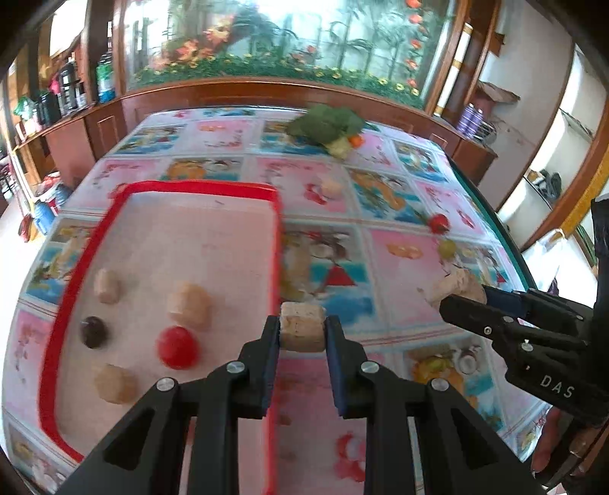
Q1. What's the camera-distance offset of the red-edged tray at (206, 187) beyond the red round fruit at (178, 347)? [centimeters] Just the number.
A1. 10.4

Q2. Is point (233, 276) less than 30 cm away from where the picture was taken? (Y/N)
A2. Y

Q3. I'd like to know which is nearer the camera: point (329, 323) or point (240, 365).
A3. point (240, 365)

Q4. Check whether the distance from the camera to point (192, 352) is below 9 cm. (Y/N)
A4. N

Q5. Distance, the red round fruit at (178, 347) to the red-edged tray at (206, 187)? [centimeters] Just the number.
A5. 17.9

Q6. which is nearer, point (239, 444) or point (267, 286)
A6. point (239, 444)

